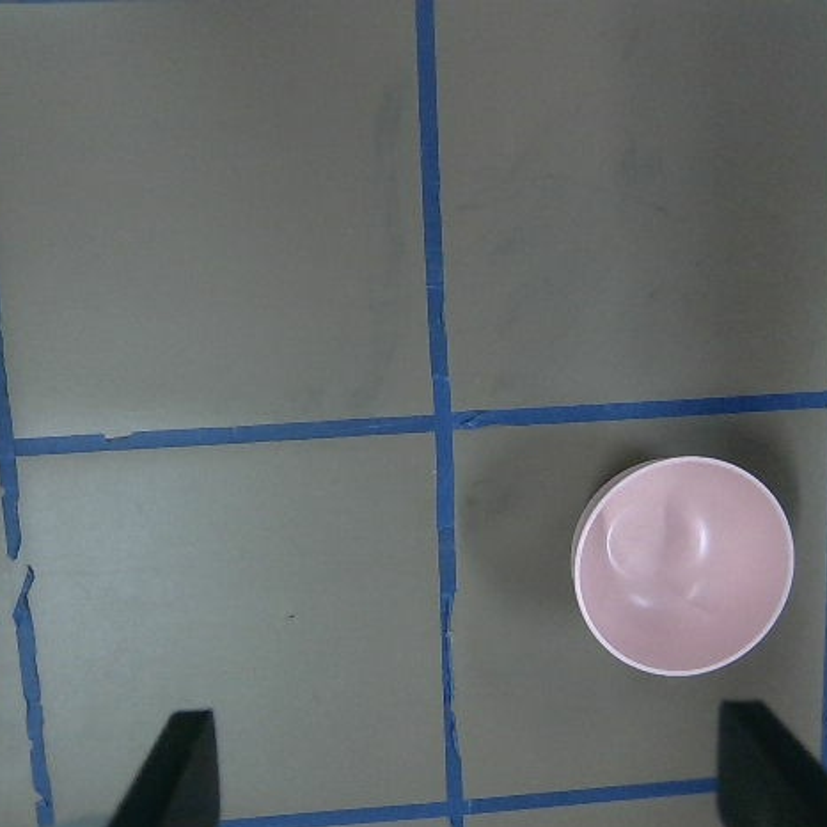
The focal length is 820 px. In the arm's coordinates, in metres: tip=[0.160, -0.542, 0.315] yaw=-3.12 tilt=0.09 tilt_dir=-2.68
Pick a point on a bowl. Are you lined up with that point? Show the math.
Bowl: pixel (684, 554)
Going straight down, the gripper lands at: (385, 493)
Error right in the image ~ 0.173 m
Error up in the image ~ -0.040 m
Image right, in the arm's axes = (cos(yaw), sin(yaw)) = (cos(-3.12), sin(-3.12)) = (-1.000, -0.022)
Image up, in the arm's axes = (-sin(yaw), cos(yaw)) = (0.022, -1.000)
Move = error right * image right + error up * image up = 0.173 * (-1.000, -0.022) + (-0.040) * (0.022, -1.000) = (-0.174, 0.036) m
New position = tip + move = (0.160, -0.542) + (-0.174, 0.036) = (-0.014, -0.506) m
Length of the move = sqrt((-0.174)**2 + 0.036**2) = 0.178 m
Lined up (within 0.02 m)? 0.178 >= 0.02, so no
